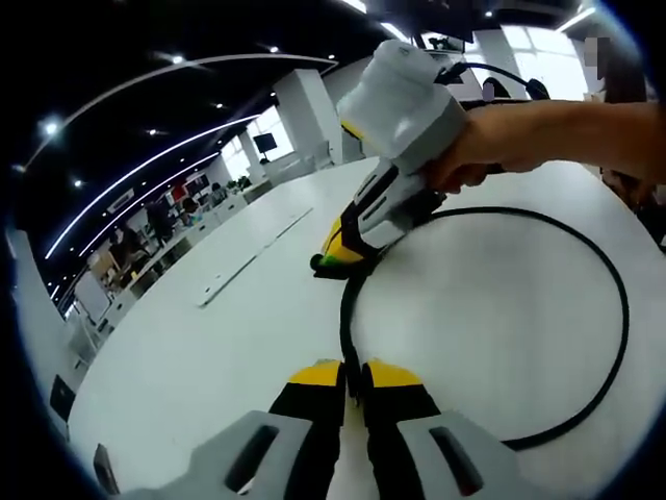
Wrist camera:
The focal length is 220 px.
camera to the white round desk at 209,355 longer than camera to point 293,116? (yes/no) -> No.
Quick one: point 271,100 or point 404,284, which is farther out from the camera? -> Point 271,100.
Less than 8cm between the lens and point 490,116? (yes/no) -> No.
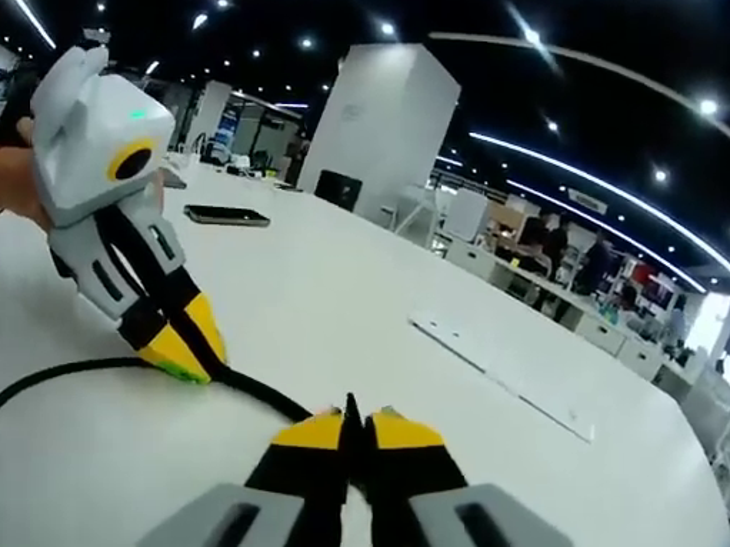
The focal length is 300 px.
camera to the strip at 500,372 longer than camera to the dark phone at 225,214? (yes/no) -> No.
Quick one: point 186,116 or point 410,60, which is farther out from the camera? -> Point 186,116.
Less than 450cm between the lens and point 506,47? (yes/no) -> Yes.
